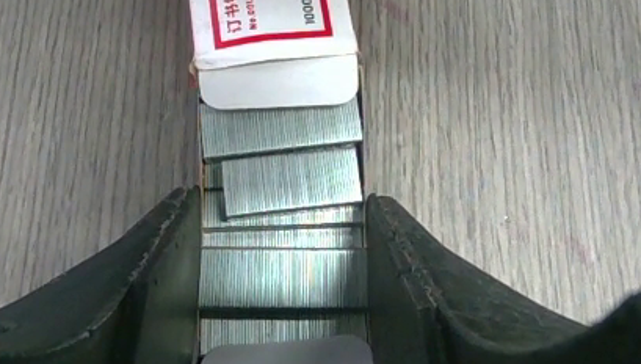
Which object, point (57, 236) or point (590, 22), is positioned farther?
point (590, 22)

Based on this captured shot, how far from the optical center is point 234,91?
143 mm

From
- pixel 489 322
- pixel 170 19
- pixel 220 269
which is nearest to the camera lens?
pixel 489 322

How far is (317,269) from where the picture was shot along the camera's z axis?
0.141 metres

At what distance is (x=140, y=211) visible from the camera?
0.507 feet

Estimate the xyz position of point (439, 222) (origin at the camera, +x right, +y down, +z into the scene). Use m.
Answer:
(0.028, 0.009, 0.161)

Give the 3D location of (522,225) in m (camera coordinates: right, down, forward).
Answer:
(0.047, 0.010, 0.163)

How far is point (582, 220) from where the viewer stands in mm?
165

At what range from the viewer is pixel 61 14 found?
0.531 ft

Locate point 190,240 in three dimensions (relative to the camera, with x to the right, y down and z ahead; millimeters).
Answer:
(-23, 10, 121)

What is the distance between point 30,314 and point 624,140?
0.145 metres

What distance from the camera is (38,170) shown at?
0.505ft

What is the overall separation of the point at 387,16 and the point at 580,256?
0.074m

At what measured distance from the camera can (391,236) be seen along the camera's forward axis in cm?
11.1

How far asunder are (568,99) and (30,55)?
0.437 feet

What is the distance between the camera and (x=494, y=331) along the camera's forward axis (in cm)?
7.1

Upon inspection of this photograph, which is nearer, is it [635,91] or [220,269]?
[220,269]

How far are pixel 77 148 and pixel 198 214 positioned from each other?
0.041 meters

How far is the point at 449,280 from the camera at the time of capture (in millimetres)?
92

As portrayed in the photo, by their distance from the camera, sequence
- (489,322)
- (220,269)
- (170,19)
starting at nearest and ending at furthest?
(489,322) < (220,269) < (170,19)

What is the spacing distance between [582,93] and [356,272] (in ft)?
0.254

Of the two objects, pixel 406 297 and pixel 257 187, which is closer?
pixel 406 297
